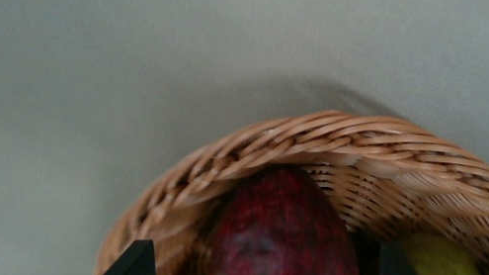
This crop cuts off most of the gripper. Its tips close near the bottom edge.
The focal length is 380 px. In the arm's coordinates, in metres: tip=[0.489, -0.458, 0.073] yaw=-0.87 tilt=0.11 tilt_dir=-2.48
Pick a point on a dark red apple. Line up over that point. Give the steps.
Dark red apple: pixel (284, 258)
Spot straight below the gripper: (267, 264)
Gap right in the picture: about 0.008 m
Gap up in the picture: about 0.003 m
Picture right, in the arm's axes = (cos(yaw), sin(yaw)) = (cos(-0.87), sin(-0.87)) = (0.645, -0.764)
Picture up, in the arm's axes = (-sin(yaw), cos(yaw)) = (0.764, 0.645)
Move = gap right * picture right + gap up * picture up = 0.008 * (0.645, -0.764) + 0.003 * (0.764, 0.645) = (0.007, -0.004) m
Target = tip + move = (0.489, -0.458) + (0.007, -0.004) = (0.496, -0.462) m
Length of the move = sqrt(0.007^2 + (-0.004)^2) = 0.008 m
Lined up already (within 0.02 m)? 0.008 < 0.02, so yes
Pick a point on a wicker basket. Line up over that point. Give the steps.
Wicker basket: pixel (347, 137)
Spot straight below the gripper: (267, 264)
Gap right in the picture: about 0.035 m
Gap up in the picture: about 0.053 m
Picture right, in the arm's axes = (cos(yaw), sin(yaw)) = (cos(-0.87), sin(-0.87)) = (0.645, -0.764)
Picture up, in the arm's axes = (-sin(yaw), cos(yaw)) = (0.764, 0.645)
Move = gap right * picture right + gap up * picture up = 0.035 * (0.645, -0.764) + 0.053 * (0.764, 0.645) = (0.063, 0.007) m
Target = tip + move = (0.489, -0.458) + (0.063, 0.007) = (0.552, -0.451) m
Length of the move = sqrt(0.063^2 + 0.007^2) = 0.063 m
Lined up already (within 0.02 m)? 0.063 >= 0.02, so no
